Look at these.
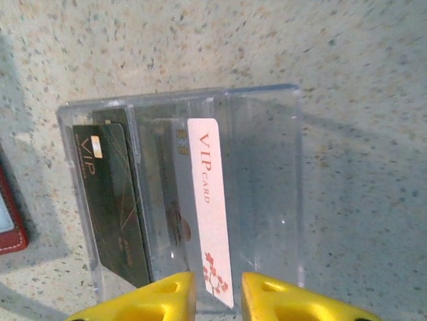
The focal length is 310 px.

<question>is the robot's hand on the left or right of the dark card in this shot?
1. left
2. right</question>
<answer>2</answer>
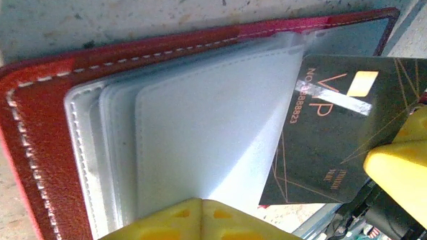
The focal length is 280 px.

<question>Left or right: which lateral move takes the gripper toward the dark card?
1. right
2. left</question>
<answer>1</answer>
